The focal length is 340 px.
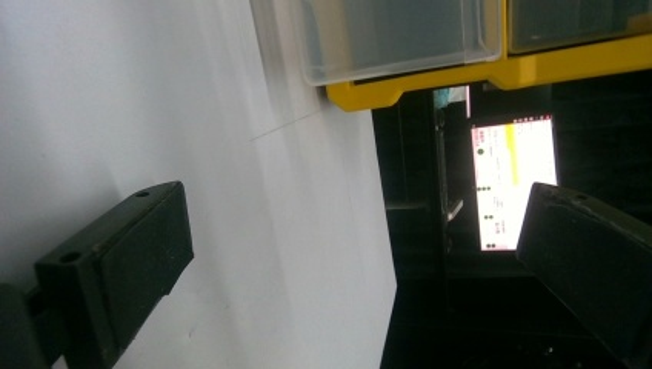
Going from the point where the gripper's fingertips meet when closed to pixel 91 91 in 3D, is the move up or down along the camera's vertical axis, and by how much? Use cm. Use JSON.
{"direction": "up", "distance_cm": 3.1}

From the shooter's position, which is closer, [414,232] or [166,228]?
[166,228]

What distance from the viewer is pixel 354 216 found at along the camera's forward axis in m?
0.310

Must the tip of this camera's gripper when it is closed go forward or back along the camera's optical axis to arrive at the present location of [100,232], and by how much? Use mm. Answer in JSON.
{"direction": "back", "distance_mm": 53}

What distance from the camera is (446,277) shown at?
1298mm

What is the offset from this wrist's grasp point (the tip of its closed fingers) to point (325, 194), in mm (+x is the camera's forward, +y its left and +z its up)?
(130, 9, -1)

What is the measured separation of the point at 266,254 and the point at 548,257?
11.6cm

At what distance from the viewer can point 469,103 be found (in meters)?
1.515

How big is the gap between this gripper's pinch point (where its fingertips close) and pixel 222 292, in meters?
0.063

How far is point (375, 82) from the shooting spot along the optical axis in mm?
219

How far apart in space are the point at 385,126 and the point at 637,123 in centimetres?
126.1

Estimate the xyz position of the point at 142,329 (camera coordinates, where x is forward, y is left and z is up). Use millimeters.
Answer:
(95, 53, -42)

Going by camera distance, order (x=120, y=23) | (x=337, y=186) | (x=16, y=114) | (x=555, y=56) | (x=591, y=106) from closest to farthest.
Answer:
1. (x=16, y=114)
2. (x=120, y=23)
3. (x=555, y=56)
4. (x=337, y=186)
5. (x=591, y=106)

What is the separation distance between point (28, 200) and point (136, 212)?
2.6 centimetres

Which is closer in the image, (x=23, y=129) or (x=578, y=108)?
(x=23, y=129)

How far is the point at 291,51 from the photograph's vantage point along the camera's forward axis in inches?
7.99

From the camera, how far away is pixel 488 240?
1.574 meters

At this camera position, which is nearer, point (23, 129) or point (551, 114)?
point (23, 129)

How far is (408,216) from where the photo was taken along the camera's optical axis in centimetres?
177.9

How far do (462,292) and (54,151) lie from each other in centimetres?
142.0

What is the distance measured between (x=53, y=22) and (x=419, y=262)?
189.0 centimetres

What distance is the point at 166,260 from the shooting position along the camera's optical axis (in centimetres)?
7.6

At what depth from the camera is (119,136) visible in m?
0.092

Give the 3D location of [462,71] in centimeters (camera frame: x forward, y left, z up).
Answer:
(20.2, -8.3, 6.8)

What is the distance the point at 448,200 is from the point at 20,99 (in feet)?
5.459

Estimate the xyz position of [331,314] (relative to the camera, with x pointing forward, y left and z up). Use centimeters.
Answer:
(24.1, -0.4, -9.4)

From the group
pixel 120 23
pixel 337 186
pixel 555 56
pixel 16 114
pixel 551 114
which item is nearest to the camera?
pixel 16 114
